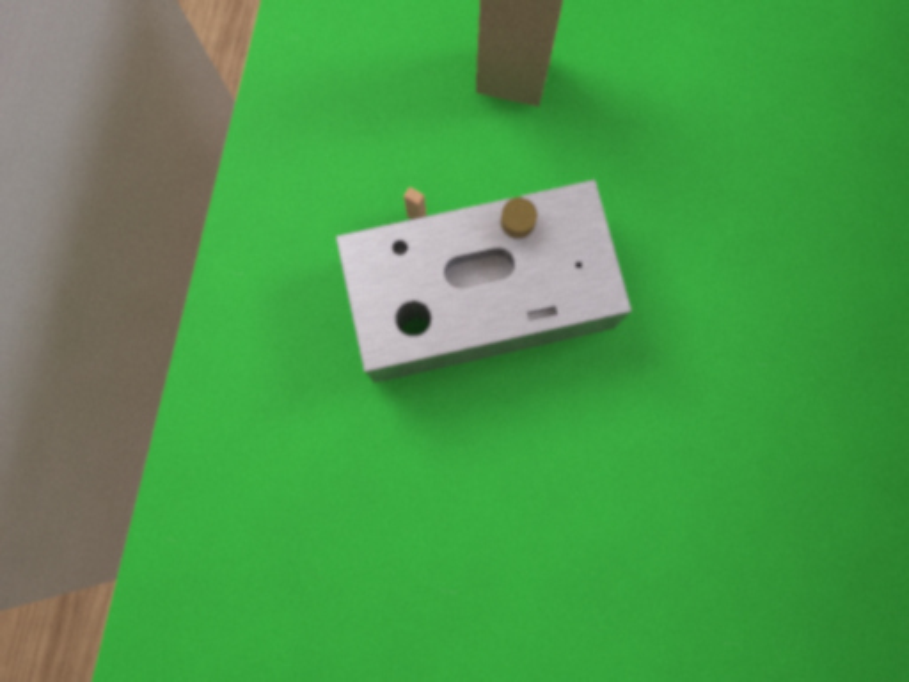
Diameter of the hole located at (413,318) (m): 0.029
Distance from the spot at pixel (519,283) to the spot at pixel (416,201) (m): 0.110
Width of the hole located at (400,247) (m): 0.013
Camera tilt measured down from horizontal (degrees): 79
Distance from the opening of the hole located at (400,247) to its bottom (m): 0.023
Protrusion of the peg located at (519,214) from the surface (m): 0.017
